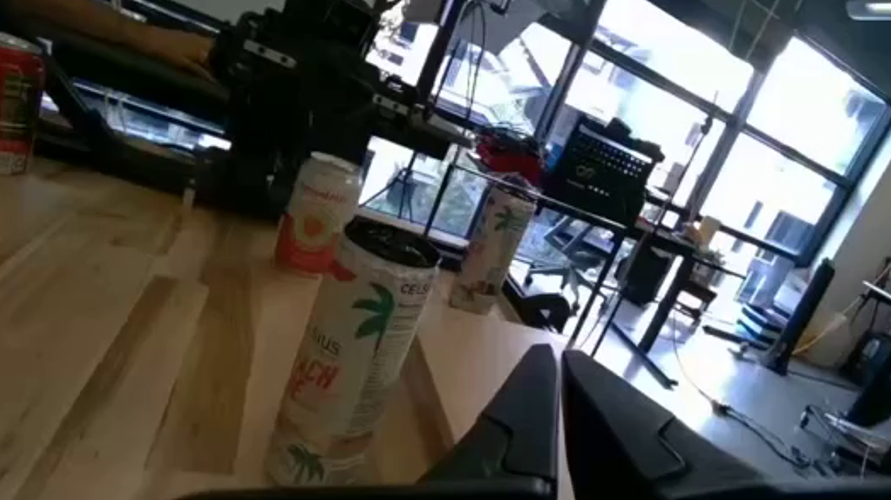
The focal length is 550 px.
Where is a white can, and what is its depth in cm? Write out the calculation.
Location: (505, 215)
Opposite edges: (472, 242), (513, 259)
Size in the image = √((513 - 472)² + (259 - 242)²) = 44 px
True size ≈ 5.2 cm
Distance from the camera = focal length × true size / size in the image = 550 × 5.2 / 44 = 65.0 cm
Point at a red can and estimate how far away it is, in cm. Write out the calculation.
Location: (4, 60)
Opposite edges: (4, 34), (4, 174)
Size in the image = 174 - 34 = 140 px
True size ≈ 12.2 cm
Distance from the camera = focal length × true size / size in the image = 550 × 12.2 / 140 = 47.9 cm
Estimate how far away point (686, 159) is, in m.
4.42
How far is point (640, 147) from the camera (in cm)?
258.3
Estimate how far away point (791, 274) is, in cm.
512.5
